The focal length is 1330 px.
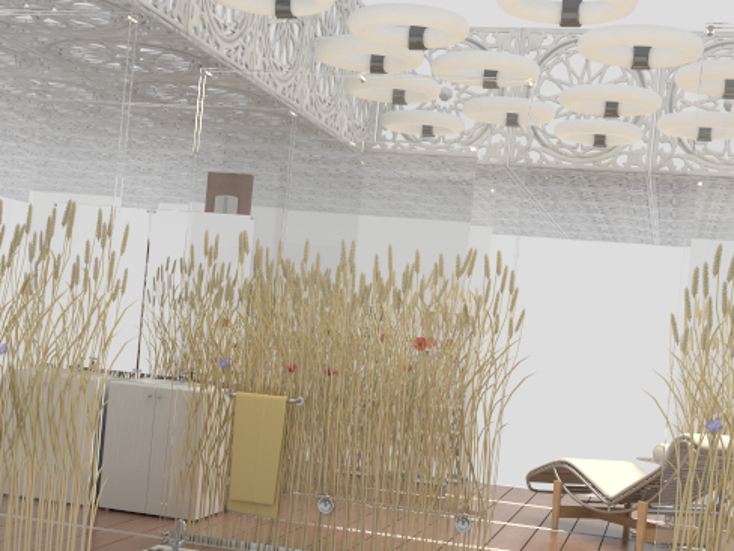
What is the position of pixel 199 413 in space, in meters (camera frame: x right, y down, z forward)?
(-0.92, 0.75, 7.24)

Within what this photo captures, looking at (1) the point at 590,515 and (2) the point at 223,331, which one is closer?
(2) the point at 223,331

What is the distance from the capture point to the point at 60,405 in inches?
239

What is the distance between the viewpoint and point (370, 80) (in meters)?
7.15

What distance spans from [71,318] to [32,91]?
3.57 ft

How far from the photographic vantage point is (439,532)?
22.7 feet

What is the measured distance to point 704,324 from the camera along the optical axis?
5.49 m

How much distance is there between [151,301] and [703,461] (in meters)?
4.25

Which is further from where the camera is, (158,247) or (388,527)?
(158,247)

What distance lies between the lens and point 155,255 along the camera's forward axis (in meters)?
8.66

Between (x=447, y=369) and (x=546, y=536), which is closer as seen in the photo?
(x=447, y=369)

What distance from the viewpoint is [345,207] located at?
23.4 ft

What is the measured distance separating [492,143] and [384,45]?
5.94 feet

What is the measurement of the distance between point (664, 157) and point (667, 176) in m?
0.17

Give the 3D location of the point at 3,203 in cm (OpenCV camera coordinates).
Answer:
(-171, -34, 620)

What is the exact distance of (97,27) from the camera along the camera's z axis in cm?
615

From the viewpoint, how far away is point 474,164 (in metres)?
7.00

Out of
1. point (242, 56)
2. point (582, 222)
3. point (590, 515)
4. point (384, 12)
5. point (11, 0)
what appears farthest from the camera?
point (582, 222)

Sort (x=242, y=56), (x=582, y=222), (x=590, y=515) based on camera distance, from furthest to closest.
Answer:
1. (x=582, y=222)
2. (x=590, y=515)
3. (x=242, y=56)

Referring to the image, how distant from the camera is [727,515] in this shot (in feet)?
17.8

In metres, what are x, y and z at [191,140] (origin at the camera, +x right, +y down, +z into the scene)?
(-1.14, -0.88, 8.67)

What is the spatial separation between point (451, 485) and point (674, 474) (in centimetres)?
167

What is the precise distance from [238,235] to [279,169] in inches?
16.5
